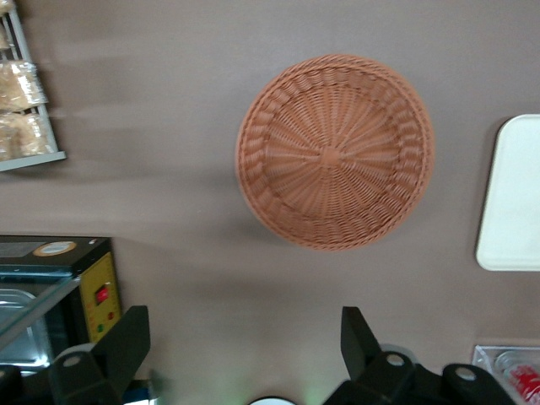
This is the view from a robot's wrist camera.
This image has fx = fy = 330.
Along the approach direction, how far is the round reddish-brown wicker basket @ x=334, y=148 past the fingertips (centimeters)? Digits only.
37.7
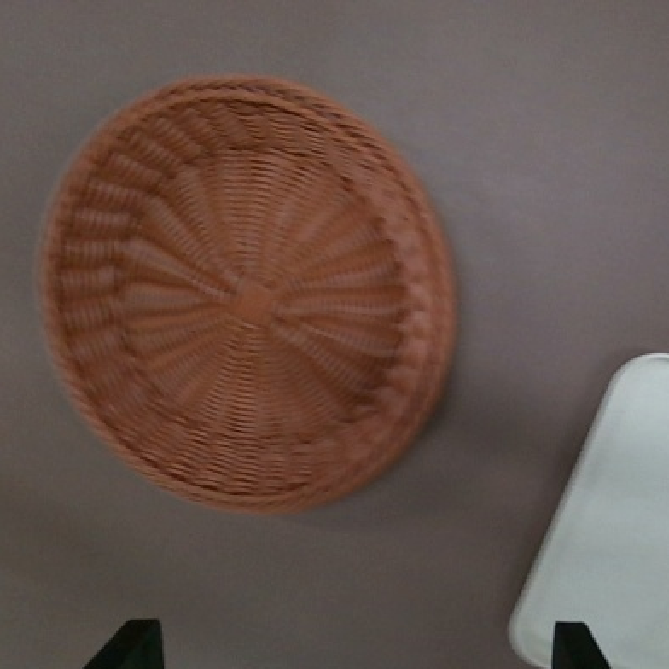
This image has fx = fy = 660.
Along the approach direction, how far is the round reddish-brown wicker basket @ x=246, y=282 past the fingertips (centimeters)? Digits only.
34.0
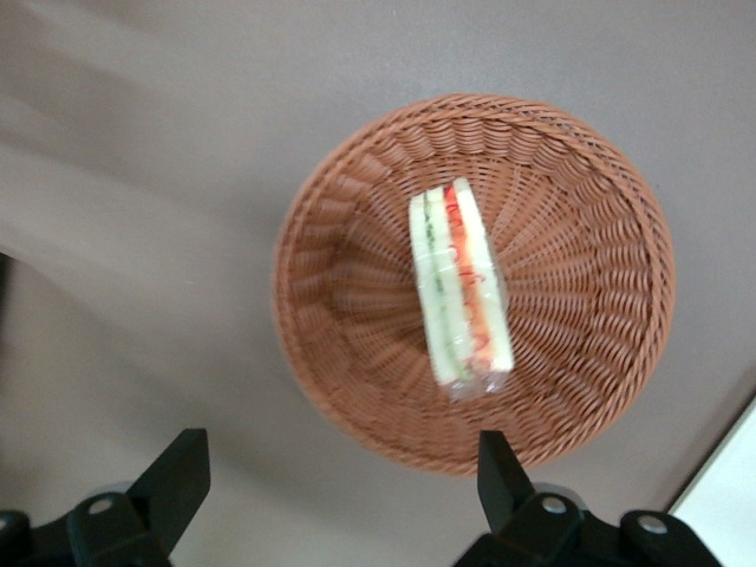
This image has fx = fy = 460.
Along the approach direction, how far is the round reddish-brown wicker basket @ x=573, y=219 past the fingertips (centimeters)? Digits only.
20.5
